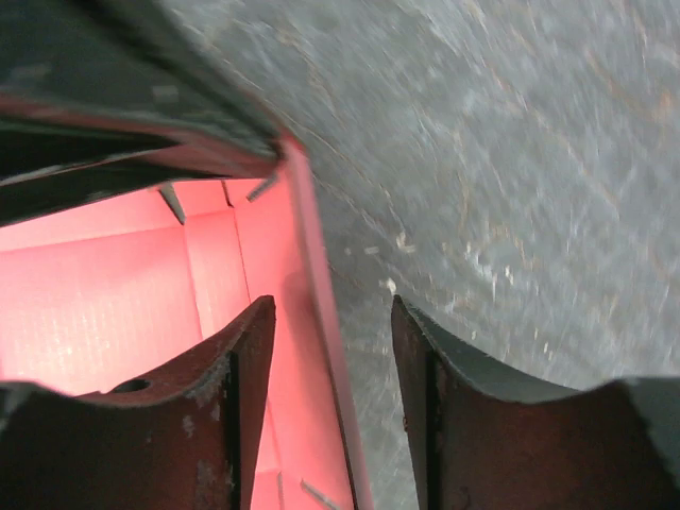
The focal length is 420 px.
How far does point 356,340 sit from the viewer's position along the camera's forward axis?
22.6cm

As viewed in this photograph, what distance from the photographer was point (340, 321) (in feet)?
0.729

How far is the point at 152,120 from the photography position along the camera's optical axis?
72mm

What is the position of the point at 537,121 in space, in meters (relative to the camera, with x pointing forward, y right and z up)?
(0.238, 0.115, 0.077)

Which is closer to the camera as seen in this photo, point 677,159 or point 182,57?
point 182,57

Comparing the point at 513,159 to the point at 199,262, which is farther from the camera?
the point at 513,159

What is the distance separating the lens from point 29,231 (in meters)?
0.176

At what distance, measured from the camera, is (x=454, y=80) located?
0.221 metres

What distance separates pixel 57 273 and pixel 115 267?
0.023 metres

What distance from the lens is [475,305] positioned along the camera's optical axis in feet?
0.801

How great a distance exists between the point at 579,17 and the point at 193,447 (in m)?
0.288

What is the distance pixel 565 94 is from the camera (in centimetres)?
24.1

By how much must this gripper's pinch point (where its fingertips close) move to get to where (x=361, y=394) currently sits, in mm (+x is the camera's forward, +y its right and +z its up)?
(82, 15, -59)

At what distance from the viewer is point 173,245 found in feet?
0.635

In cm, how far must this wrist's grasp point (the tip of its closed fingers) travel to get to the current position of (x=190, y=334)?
8.8

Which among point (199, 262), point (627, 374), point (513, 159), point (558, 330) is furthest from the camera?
point (627, 374)

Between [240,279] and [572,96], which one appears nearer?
[240,279]

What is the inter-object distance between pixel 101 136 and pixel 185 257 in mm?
120

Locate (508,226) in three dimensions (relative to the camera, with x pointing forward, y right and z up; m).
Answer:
(0.243, 0.100, 0.017)

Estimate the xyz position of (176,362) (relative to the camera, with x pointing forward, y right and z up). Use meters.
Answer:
(0.089, -0.035, -0.023)

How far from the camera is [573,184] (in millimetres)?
251

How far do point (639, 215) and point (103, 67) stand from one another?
0.311 meters

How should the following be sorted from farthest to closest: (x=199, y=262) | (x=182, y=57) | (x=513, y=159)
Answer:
1. (x=513, y=159)
2. (x=199, y=262)
3. (x=182, y=57)

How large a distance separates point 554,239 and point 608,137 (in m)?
0.072

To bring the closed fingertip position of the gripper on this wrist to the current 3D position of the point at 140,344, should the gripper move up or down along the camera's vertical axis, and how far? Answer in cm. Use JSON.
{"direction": "down", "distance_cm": 2.4}

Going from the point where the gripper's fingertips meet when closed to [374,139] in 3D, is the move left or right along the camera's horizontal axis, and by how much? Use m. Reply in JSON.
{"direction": "right", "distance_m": 0.021}

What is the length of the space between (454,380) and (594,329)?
0.247 meters
